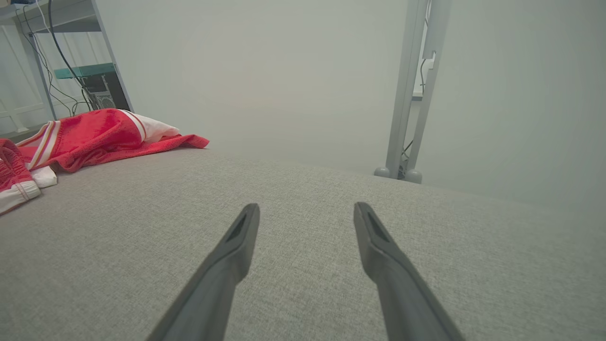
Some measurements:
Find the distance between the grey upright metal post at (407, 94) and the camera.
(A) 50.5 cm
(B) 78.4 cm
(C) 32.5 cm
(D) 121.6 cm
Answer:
A
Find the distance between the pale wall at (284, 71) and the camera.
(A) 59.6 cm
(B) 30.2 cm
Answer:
A
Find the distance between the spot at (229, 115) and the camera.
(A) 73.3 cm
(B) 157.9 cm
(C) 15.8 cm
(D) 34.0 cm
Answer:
A
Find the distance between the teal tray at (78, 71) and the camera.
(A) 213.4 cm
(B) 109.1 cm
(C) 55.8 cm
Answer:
B
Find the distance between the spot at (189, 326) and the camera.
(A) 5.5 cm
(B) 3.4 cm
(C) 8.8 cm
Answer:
A
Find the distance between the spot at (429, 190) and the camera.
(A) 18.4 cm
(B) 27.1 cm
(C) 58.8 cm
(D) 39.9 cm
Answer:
B
